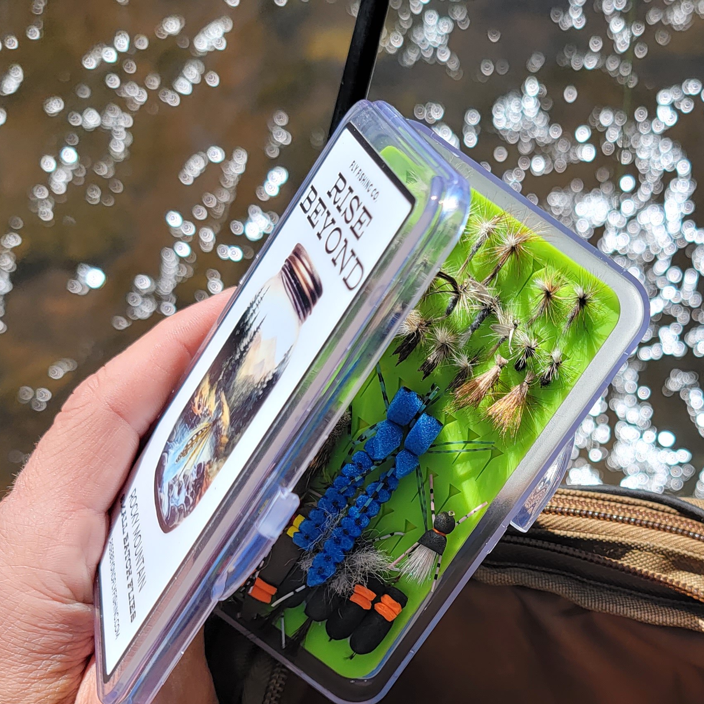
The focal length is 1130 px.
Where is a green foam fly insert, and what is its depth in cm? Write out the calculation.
Location: (465, 422)
Edges: (331, 665), (548, 244)
Apparent size = sqrt((548 - 331)^2 + (665 - 244)^2) = 474 px
True size ≈ 9.6 cm
Depth = focal length * true size / apparent size = 1130 * 9.6 / 474 = 22.9 cm
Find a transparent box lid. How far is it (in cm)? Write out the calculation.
Location: (268, 392)
Edges: (100, 693), (416, 135)
Apparent size = sqrt((416 - 100)^2 + (693 - 135)^2) = 641 px
True size ≈ 11.8 cm
Depth = focal length * true size / apparent size = 1130 * 11.8 / 641 = 20.8 cm
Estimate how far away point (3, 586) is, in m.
0.250
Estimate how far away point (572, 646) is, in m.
0.278
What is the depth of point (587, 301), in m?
0.228
